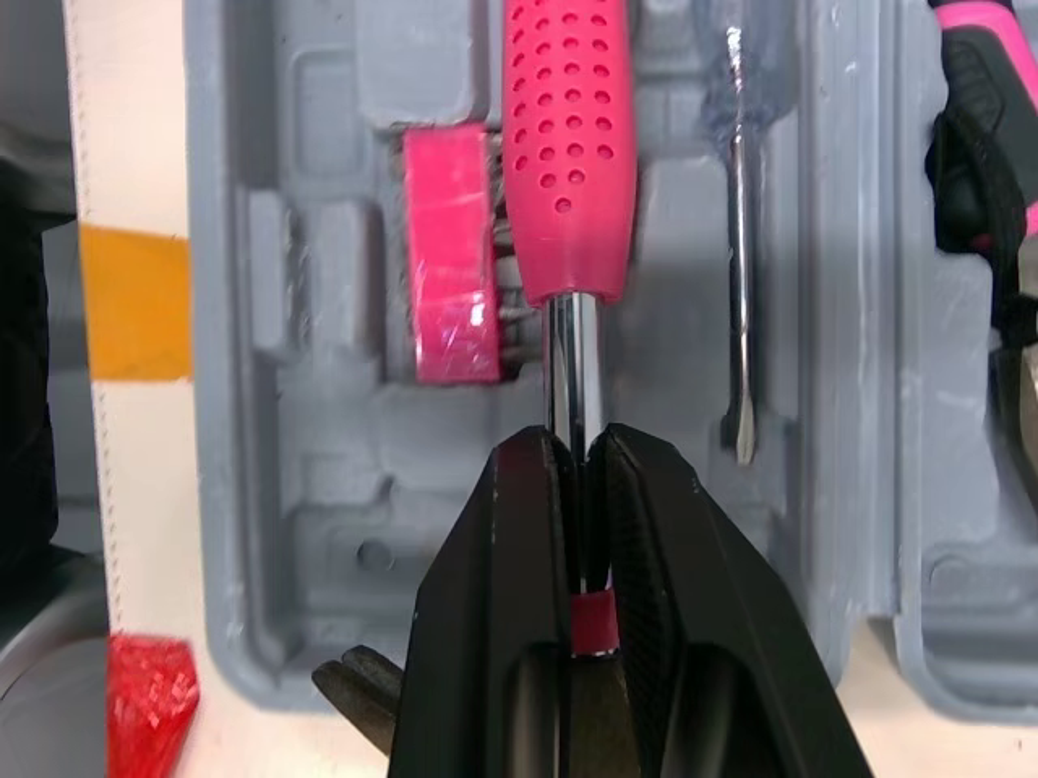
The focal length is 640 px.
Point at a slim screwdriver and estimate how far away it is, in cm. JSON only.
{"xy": [742, 243], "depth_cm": 12.0}
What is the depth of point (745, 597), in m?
0.06
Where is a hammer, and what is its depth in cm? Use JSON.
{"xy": [568, 145], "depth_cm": 9.9}
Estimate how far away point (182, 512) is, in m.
0.15
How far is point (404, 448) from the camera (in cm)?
13.0
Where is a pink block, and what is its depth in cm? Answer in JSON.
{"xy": [451, 252], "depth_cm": 11.9}
